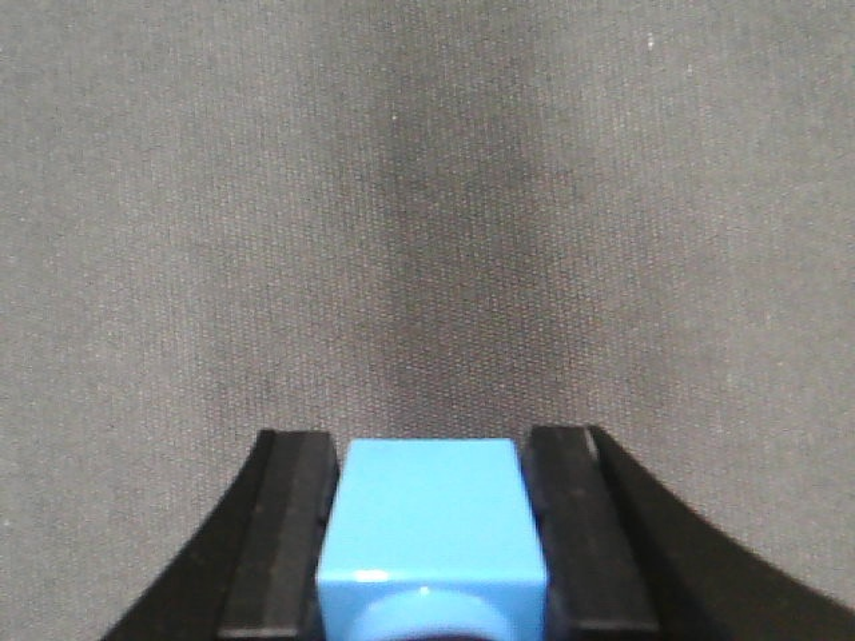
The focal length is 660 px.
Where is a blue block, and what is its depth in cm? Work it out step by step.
Position in the image: (432, 553)
Edge pixels: (325, 540), (537, 540)
Span in pixels = 537 - 325 = 212 px
Actual span ≈ 2.6 cm
Depth = focal length × actual span / span in pixels = 660 × 2.6 / 212 = 8.1 cm
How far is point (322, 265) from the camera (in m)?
0.226
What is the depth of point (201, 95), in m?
0.231
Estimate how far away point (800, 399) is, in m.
0.218
